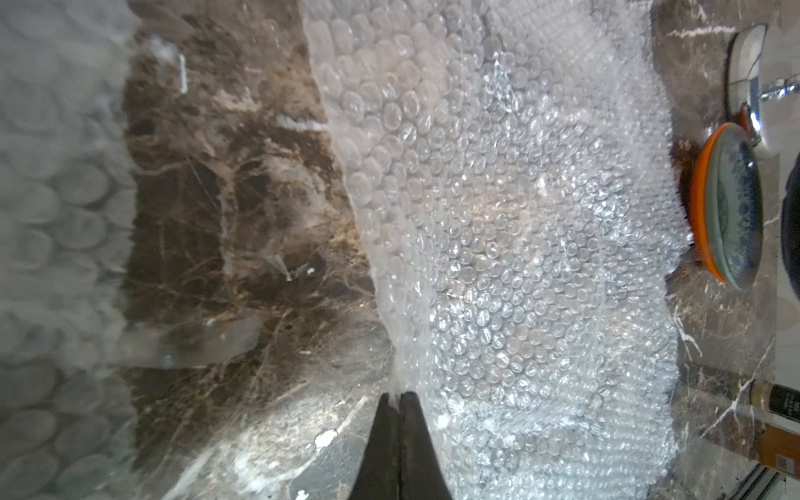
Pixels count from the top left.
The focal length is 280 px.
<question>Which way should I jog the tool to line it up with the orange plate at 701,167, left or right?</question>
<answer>right</answer>
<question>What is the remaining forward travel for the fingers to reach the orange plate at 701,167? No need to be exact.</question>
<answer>approx. 195 mm</answer>
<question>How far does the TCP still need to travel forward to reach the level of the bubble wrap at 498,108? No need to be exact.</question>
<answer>approx. 110 mm</answer>
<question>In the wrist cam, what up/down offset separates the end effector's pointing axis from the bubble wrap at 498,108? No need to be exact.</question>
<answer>up: 83 mm</answer>
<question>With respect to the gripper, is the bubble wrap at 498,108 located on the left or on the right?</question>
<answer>right</answer>
